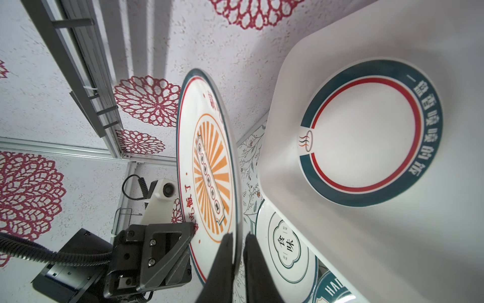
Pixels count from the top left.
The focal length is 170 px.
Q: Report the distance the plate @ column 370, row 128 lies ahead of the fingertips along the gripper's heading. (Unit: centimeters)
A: 14.3 cm.
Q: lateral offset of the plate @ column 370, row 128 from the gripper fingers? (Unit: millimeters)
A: Right by 165 mm.
